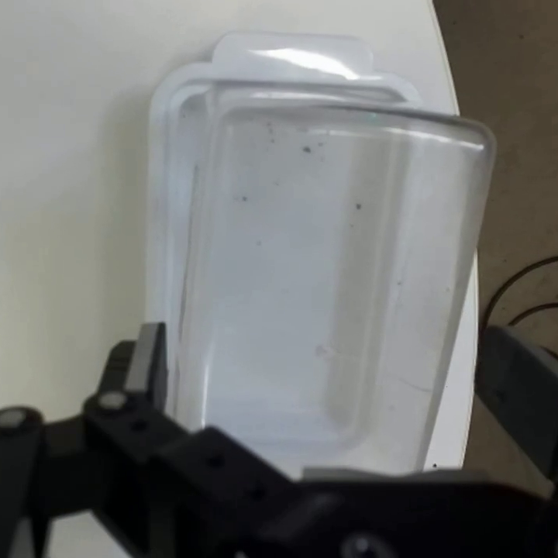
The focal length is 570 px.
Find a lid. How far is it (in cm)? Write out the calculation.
Pixel: (321, 183)
Endpoints: (148, 247), (471, 260)
Size in pixels = √((471 − 148)² + (260 − 247)²) = 323 px
Physical size ≈ 13.2 cm
Depth = focal length × physical size / size in pixels = 570 × 13.2 / 323 = 23.3 cm
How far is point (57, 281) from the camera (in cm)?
24.8
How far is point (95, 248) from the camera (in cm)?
24.4
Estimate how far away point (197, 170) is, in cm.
22.5
